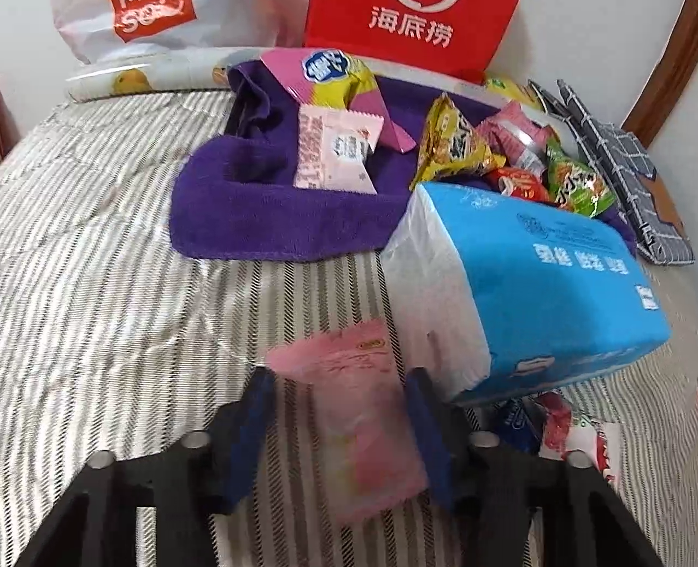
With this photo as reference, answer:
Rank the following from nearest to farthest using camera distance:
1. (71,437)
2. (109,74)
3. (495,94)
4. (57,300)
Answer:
1. (71,437)
2. (57,300)
3. (109,74)
4. (495,94)

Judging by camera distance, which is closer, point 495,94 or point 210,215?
point 210,215

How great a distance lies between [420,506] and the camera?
0.344 ft

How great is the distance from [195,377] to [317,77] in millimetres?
201

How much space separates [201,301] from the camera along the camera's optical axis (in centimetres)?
14.2

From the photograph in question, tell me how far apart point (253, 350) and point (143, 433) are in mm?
58

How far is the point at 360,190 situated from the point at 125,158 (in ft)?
0.568

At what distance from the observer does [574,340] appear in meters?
0.099

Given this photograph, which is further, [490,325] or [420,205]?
[420,205]

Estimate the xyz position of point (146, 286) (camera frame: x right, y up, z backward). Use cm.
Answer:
(-9.6, -0.1, -13.9)

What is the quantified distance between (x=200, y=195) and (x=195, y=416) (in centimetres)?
9.4

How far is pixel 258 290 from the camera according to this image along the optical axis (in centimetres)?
15.1

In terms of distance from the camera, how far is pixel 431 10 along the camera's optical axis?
0.891 ft

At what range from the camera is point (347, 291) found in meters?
0.162

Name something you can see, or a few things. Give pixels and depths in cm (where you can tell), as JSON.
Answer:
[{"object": "purple towel", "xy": [262, 217], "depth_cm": 14.4}, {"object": "pink pack", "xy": [362, 413]}, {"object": "blue tissue pack", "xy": [553, 293], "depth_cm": 10.7}]

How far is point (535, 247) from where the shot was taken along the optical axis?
0.389ft

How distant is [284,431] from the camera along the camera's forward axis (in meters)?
0.115

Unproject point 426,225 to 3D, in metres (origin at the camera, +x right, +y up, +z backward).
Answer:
(0.030, 0.023, -0.129)
